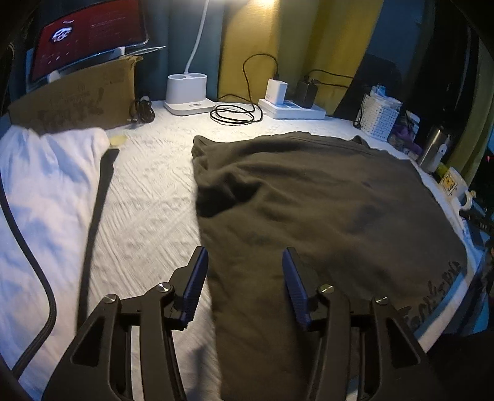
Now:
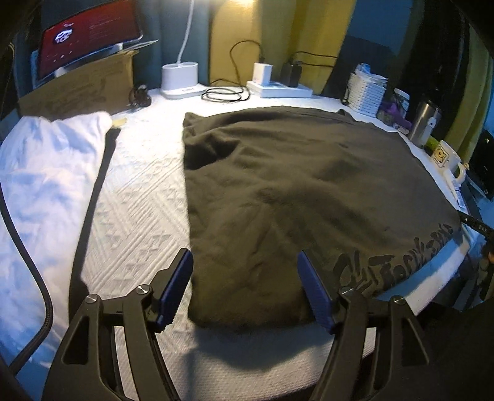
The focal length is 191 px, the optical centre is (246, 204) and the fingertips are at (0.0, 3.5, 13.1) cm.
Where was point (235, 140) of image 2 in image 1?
[257, 181]
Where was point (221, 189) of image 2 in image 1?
[245, 248]
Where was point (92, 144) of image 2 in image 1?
[85, 171]
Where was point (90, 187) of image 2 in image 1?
[84, 233]
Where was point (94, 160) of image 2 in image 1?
[87, 194]
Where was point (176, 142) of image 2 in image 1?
[185, 176]
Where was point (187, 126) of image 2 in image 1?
[199, 155]
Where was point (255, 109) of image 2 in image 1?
[273, 136]
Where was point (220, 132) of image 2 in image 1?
[240, 170]
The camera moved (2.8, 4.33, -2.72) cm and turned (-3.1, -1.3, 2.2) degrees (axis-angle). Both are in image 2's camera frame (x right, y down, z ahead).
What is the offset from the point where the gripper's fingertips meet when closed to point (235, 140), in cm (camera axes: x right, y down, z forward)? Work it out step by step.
Match in image 1: (257, 181)
Lens distortion: too large to triangulate
Depth by eye ≈ 22.6 cm
Right of the camera ≈ -1.3 cm
Down from the camera ≈ -7.9 cm
Offset = (right, down, depth) - fingertips = (-1.3, -7.9, 22.6) - (0.0, 3.5, 13.1) = (-1.3, -11.4, 9.5) cm
Between the fingers? no
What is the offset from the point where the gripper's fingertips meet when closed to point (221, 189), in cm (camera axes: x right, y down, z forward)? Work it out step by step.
Match in image 1: (245, 248)
Lens distortion: small
Corrected for the turn = (245, 248) rotated by (3.1, 1.3, -2.2) degrees = (251, 237)
Shift in y = 237 - 189 = 48 px
Pixels from centre = 237 - 204 = 33 px
Depth = (focal length * move down - pixels from centre * move ahead) / shift = (191 * 4.33 - 33 * (-2.72)) / 48 = (827.03 - (-89.76)) / 48 = 916.79 / 48 = 19.1 cm
Right of the camera = (x - centre x) * depth / focal length = (221 - 246) * 19.1 / 191 = -2.5 cm
Down from the camera = (y - centre y) * depth / focal length = (189 - 204) * 19.1 / 191 = -1.5 cm
Offset = (right, down, depth) - fingertips = (-2.5, -1.5, 19.1) - (0.0, 3.5, 13.1) = (-2.5, -5.0, 6.0) cm
Between the fingers? no
